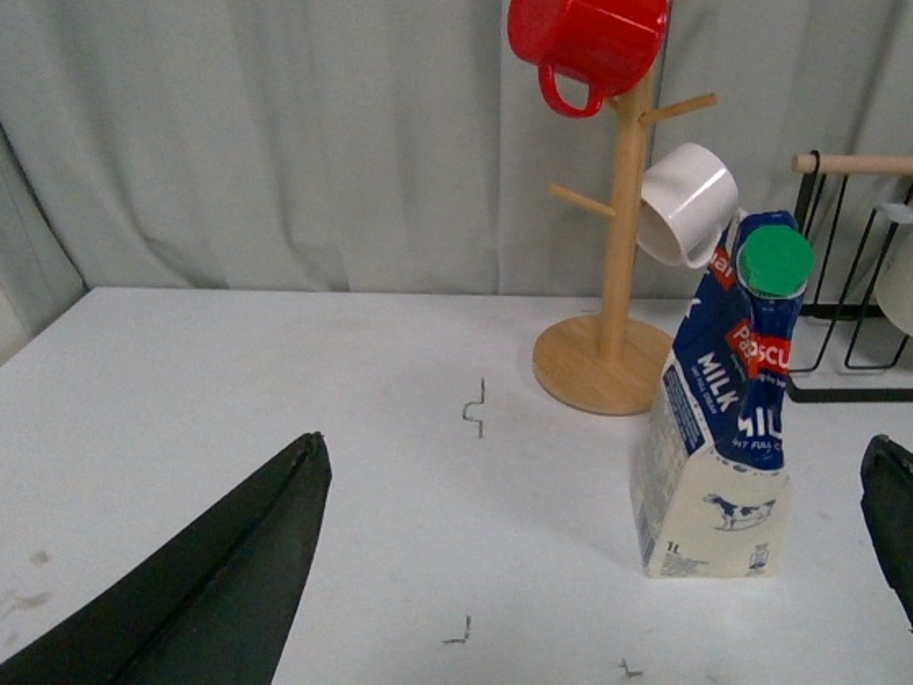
If the only one of the green cap seen at x=776, y=260 and the cup left unmoved is the one nearest the lens, is the green cap seen at x=776, y=260 left unmoved?
A) yes B) no
Answer: A) yes
Using a camera frame where z increases straight out from the lens, is the z value of the cup larger than that of the green cap seen at x=776, y=260?
A) yes B) no
Answer: A) yes
